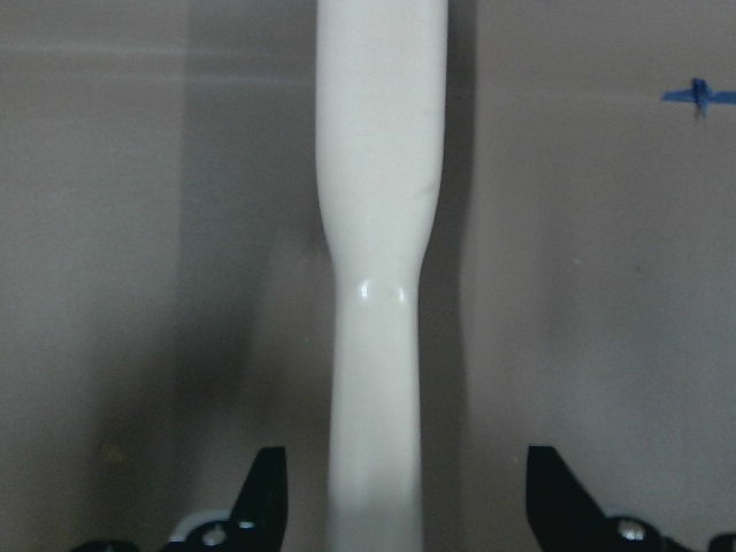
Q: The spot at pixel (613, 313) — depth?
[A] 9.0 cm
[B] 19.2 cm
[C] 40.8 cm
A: [B] 19.2 cm
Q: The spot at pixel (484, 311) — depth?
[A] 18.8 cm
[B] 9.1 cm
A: [A] 18.8 cm
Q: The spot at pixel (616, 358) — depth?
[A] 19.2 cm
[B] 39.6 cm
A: [A] 19.2 cm
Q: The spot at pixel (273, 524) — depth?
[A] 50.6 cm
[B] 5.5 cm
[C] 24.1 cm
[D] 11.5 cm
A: [D] 11.5 cm
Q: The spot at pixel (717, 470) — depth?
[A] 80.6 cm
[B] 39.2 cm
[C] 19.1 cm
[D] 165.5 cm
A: [C] 19.1 cm
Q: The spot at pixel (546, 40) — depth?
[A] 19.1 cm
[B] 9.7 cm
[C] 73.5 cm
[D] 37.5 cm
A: [A] 19.1 cm
